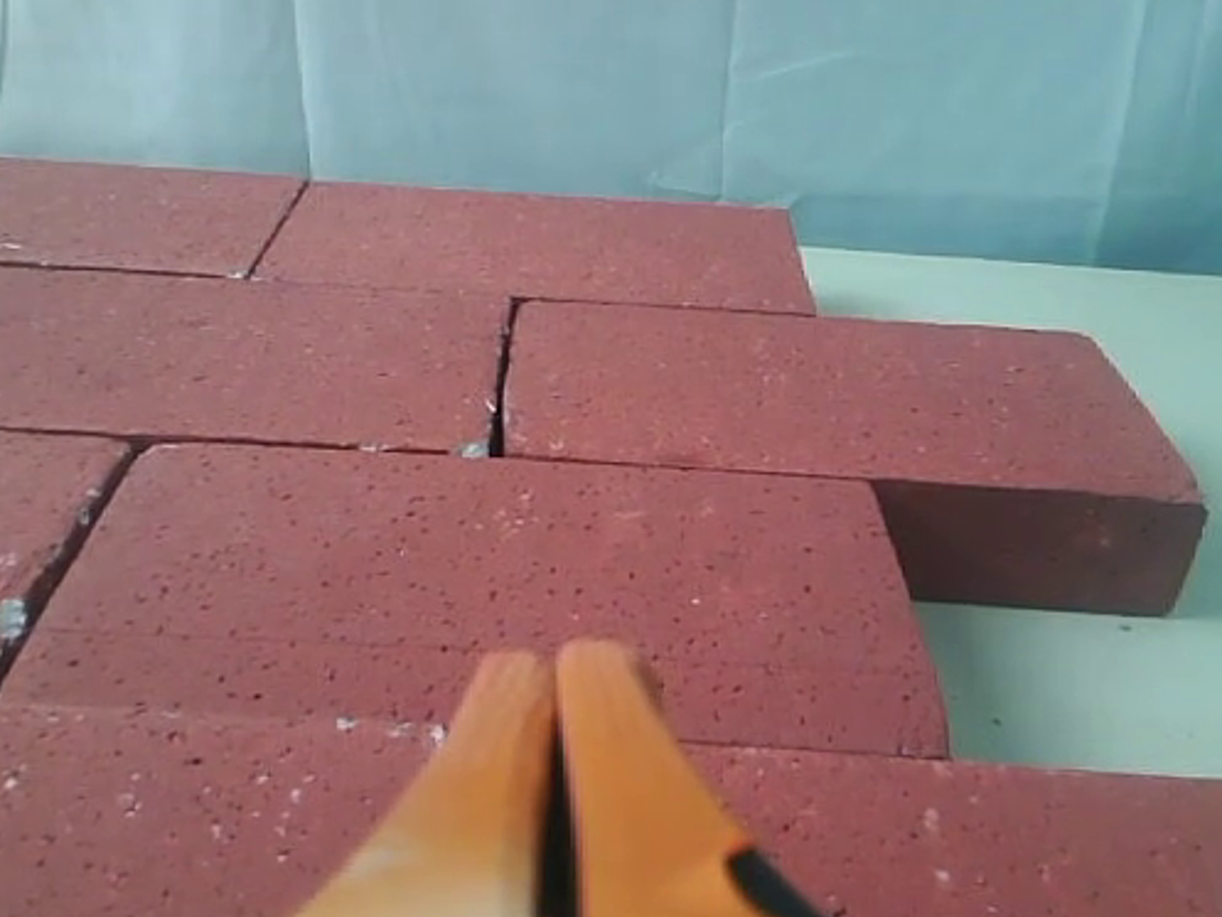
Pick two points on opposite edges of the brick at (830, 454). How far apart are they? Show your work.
Physical span ~ 23.0 cm
Edge pixels: (506, 433), (1193, 479)
Span in pixels = sqrt((1193 - 506)**2 + (479 - 433)**2) = 689 px
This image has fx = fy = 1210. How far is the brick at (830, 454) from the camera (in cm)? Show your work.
Depth = focal length * physical span / span in pixels = 1210 * 23.0 / 689 = 40.4 cm
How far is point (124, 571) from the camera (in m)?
0.340
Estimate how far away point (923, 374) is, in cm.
45.9
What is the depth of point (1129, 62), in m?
0.639
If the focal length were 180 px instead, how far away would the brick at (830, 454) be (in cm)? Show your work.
Depth = focal length * physical span / span in pixels = 180 * 23.0 / 689 = 6.0 cm
